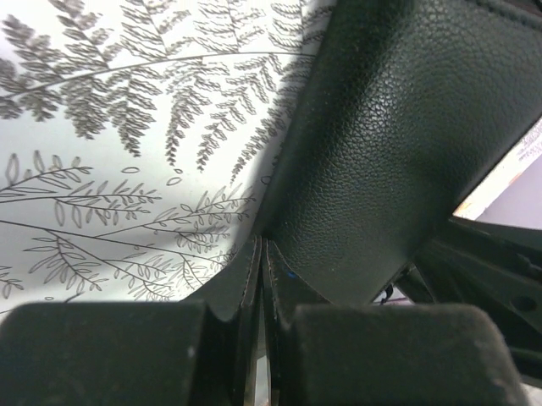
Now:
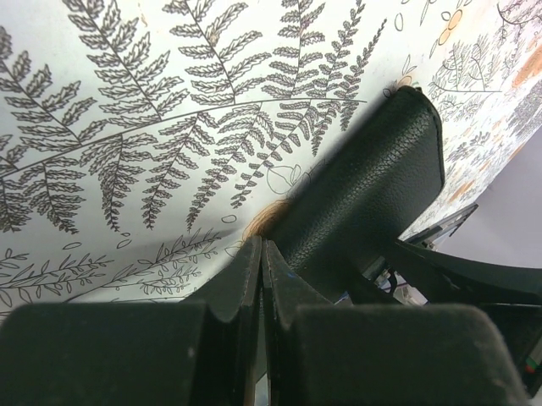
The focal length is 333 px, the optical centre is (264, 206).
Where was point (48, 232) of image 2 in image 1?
[115, 148]
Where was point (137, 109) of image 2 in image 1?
[222, 34]
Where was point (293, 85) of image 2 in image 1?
hidden
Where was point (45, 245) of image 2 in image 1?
[108, 163]
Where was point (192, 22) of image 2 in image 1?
out of view
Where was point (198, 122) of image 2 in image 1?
[267, 64]
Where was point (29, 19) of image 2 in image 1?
out of view
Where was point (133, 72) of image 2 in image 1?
out of view
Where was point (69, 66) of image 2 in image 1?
out of view
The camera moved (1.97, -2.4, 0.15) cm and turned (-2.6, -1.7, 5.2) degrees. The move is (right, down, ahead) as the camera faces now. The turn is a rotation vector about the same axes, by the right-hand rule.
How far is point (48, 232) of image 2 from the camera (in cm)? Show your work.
In image 1: (115, 148)
Lens distortion: small
With the camera's turn undone = (115, 148) rotated by (2.6, 1.7, -5.2) degrees = (120, 146)
Disparity in y = 146 − 232 = -86 px
Pixels from centre = 146 − 206 = -60 px
Depth = (focal length × move down − pixels from centre × move ahead) ÷ disparity = (333 × (-2.4) − (-60) × 0.15) ÷ (-86) = (-799.2 − (-9)) ÷ (-86) = -790.2 ÷ (-86) = 9.2 cm
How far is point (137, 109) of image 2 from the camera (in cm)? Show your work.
In image 1: (222, 34)
Lens distortion: small
With the camera's turn undone = (222, 34) rotated by (2.6, 1.7, -5.2) degrees = (215, 19)
Disparity in y = 19 − 109 = -90 px
Pixels from centre = 19 − 206 = -187 px
Depth = (focal length × move down − pixels from centre × move ahead) ÷ disparity = (333 × (-2.4) − (-187) × 0.15) ÷ (-90) = (-799.2 − (-28.05)) ÷ (-90) = -771.15 ÷ (-90) = 8.6 cm
